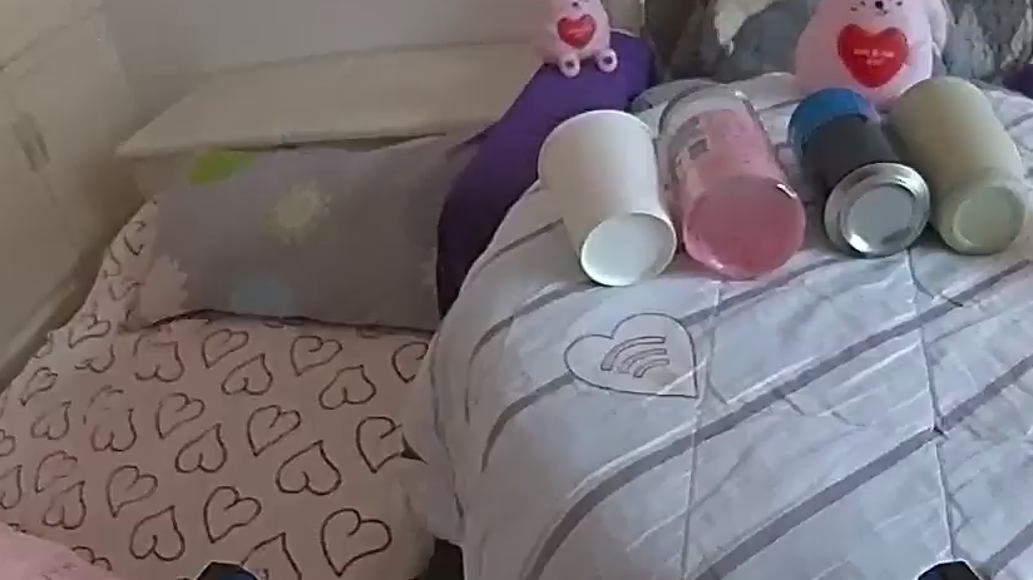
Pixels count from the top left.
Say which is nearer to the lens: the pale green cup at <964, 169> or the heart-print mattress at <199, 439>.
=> The pale green cup is closer.
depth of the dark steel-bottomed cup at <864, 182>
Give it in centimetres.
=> 39 centimetres, roughly.
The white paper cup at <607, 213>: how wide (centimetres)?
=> Roughly 6 centimetres.
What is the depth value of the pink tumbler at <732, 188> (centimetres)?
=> About 38 centimetres.
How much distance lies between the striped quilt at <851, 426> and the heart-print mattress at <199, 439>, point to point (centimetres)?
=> About 92 centimetres, straight-line.
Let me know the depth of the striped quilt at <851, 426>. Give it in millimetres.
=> Its depth is about 319 millimetres.
